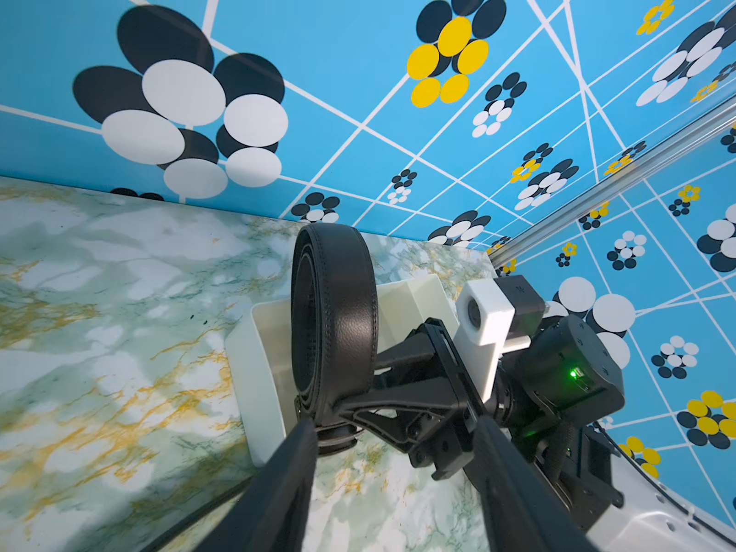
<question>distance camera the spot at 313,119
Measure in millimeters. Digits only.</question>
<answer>316</answer>
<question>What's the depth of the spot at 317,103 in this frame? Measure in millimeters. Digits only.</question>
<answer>302</answer>
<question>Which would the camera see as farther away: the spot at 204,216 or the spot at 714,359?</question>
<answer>spot at 714,359</answer>
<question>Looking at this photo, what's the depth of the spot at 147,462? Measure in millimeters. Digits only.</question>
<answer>244</answer>
